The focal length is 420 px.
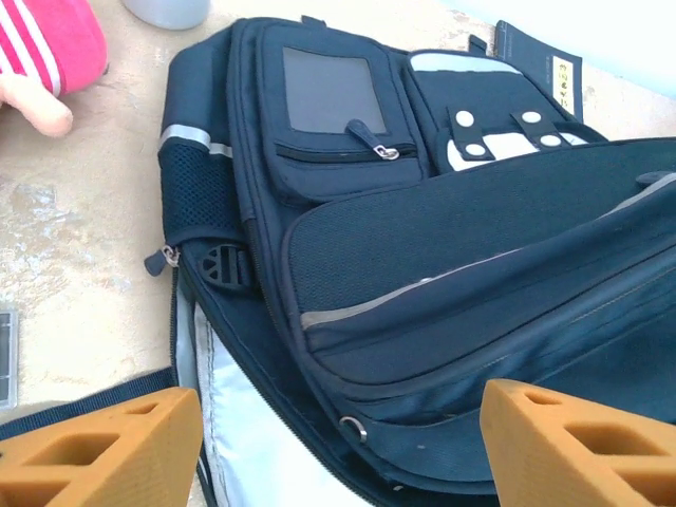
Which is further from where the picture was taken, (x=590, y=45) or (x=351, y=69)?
(x=590, y=45)

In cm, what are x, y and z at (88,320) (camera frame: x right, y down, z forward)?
(-15.6, 4.3, 26.1)

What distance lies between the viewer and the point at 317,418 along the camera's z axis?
0.685 ft

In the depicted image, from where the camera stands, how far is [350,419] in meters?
0.183

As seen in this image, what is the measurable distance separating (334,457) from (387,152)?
20.9cm

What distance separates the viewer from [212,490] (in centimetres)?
23.0

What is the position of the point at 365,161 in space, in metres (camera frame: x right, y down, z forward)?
(0.023, -0.067, 0.301)

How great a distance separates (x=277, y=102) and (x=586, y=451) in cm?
27.4

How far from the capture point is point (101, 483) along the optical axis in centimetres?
5.8

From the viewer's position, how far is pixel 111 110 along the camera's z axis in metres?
0.310

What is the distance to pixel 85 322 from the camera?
0.851 feet

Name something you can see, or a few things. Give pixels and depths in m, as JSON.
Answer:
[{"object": "book", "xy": [536, 64], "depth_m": 0.528}]

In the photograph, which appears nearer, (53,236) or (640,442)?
(640,442)

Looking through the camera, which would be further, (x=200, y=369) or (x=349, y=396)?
(x=200, y=369)

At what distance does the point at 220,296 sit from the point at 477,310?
0.138 meters

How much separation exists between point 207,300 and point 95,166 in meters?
0.146

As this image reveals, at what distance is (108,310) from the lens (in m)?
0.267

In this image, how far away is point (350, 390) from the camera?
178 mm
